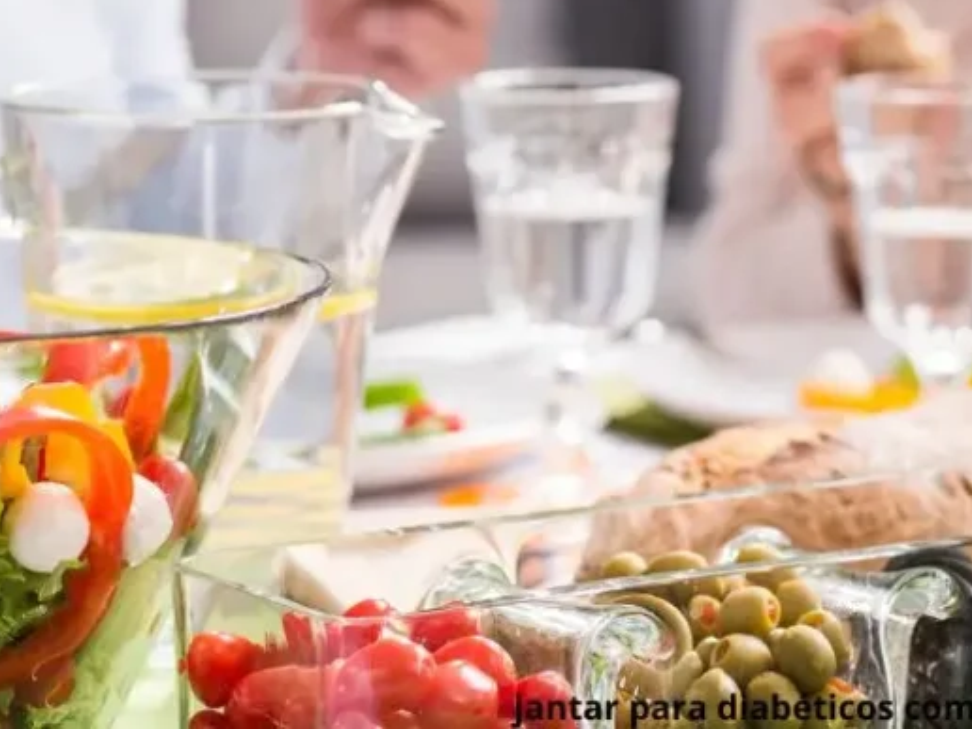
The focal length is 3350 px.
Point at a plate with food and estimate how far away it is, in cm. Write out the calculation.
Pixel: (436, 434)
Edges: (358, 441), (543, 426)
Size in pixels = √((543 − 358)² + (441 − 426)²) = 186 px
True size ≈ 7.8 cm
Distance = focal length × true size ÷ size in pixels = 3350 × 7.8 ÷ 186 = 140.5 cm
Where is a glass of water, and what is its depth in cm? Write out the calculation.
Pixel: (571, 215)
Edges: (567, 68), (575, 483)
Size in pixels = √((575 − 567)² + (483 − 68)²) = 415 px
True size ≈ 17.8 cm
Distance = focal length × true size ÷ size in pixels = 3350 × 17.8 ÷ 415 = 143.7 cm
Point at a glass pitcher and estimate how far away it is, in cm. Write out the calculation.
Pixel: (221, 193)
Edges: (93, 83), (360, 407)
Size in pixels = √((360 − 93)² + (407 − 83)²) = 420 px
True size ≈ 15.2 cm
Distance = focal length × true size ÷ size in pixels = 3350 × 15.2 ÷ 420 = 121.2 cm
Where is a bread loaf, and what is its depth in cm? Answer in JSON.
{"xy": [927, 503], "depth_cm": 112.2}
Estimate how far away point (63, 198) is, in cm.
120.4
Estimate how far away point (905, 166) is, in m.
1.535
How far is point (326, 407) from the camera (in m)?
1.240
